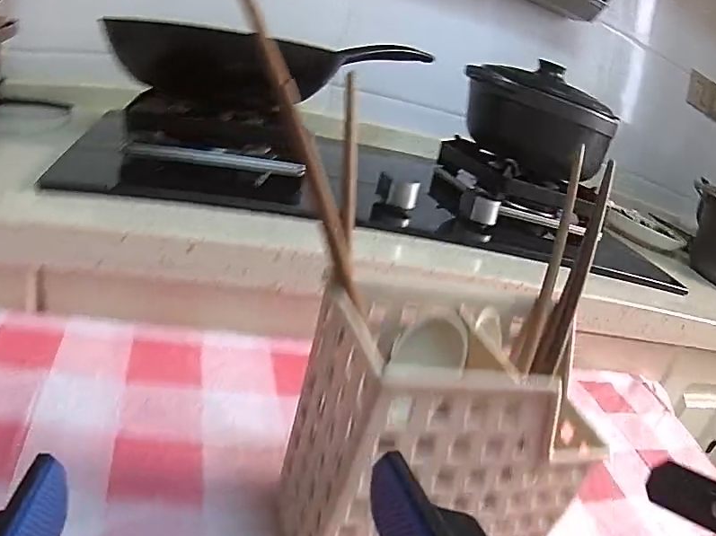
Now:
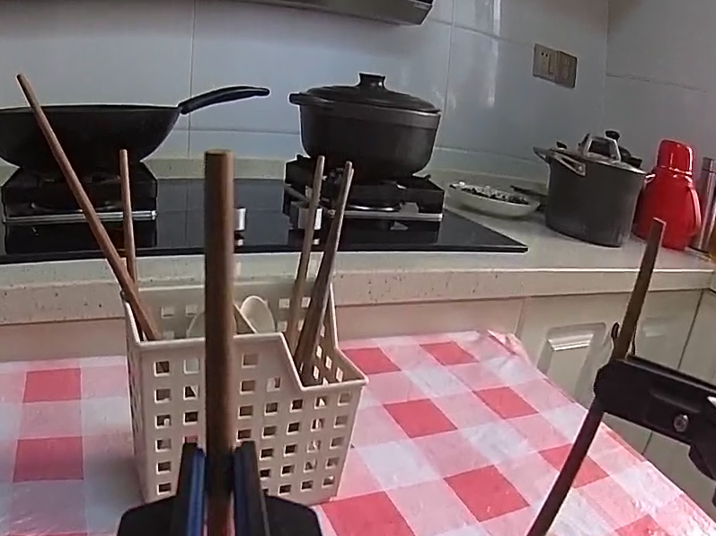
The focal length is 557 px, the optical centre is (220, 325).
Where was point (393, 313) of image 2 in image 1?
hidden
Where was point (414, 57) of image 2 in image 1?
[573, 55]
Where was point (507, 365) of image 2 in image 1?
[663, 423]
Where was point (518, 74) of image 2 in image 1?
[672, 98]
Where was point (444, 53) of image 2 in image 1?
[600, 57]
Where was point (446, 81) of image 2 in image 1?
[599, 87]
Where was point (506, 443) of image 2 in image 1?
[670, 522]
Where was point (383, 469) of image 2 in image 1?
out of view
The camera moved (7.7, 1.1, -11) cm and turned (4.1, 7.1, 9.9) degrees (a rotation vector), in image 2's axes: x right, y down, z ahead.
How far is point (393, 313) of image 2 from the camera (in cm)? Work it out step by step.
Same point in image 1: hidden, so can't triangulate
Depth: about 63.6 cm
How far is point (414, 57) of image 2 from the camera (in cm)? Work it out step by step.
Same point in image 1: (573, 55)
Lens distortion: too large to triangulate
Depth: about 109.7 cm
